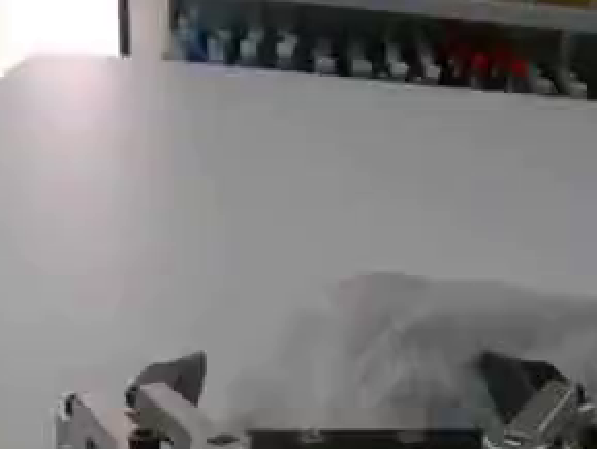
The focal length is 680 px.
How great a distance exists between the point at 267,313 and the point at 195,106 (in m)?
0.237

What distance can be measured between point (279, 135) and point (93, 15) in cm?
163.3

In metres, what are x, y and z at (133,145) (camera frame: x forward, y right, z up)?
(0.421, -0.102, 0.049)

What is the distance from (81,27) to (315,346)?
1.851m

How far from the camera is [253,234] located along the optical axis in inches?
13.41

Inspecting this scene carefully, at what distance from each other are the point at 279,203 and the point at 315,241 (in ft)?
0.129

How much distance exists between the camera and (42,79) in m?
0.505

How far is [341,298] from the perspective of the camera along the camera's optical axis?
0.299 m

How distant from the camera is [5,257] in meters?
0.307

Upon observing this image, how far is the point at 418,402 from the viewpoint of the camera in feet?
0.775

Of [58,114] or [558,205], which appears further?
[58,114]

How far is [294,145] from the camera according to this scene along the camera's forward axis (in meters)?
0.440

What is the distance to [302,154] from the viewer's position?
1.405ft

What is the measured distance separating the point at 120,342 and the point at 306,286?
0.086 meters

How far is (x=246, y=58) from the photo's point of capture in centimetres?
129.9

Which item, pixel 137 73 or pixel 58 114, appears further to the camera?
pixel 137 73

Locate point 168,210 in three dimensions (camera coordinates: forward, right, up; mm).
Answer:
(357, -68, 8)

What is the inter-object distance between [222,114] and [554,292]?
0.258m

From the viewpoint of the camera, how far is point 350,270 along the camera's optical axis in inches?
12.67

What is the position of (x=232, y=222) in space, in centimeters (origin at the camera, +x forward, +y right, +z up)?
(35.1, -3.4, 0.1)

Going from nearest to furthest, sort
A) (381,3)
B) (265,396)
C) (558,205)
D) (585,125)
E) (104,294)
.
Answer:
(265,396), (104,294), (558,205), (585,125), (381,3)

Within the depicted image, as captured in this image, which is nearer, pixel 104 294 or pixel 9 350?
pixel 9 350

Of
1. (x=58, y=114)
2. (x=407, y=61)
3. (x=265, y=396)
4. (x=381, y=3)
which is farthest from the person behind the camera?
(x=407, y=61)
